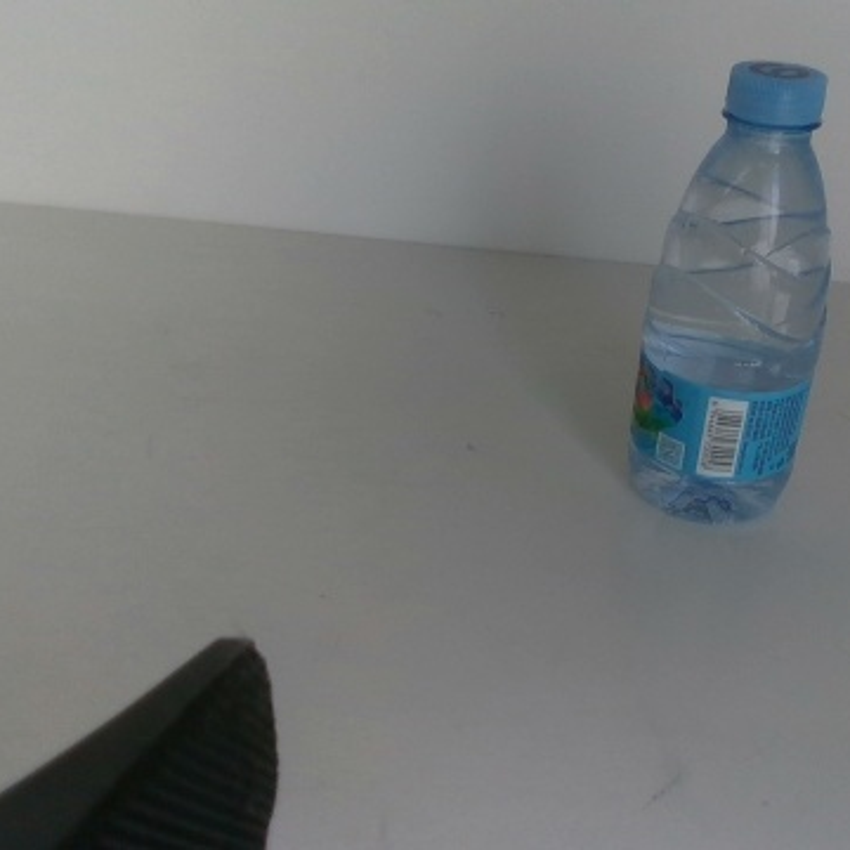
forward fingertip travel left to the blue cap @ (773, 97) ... 0.259 m.
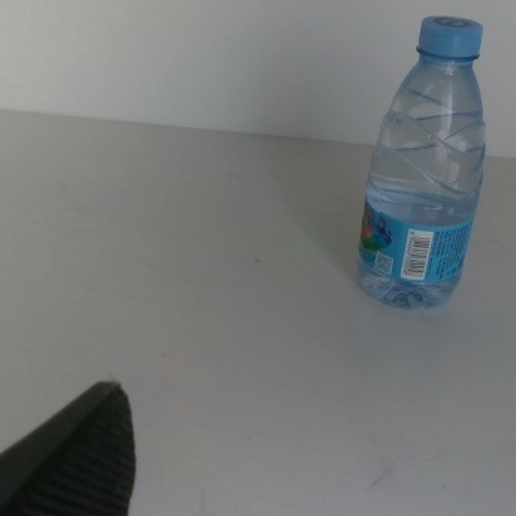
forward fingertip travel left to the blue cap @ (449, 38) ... 0.259 m.
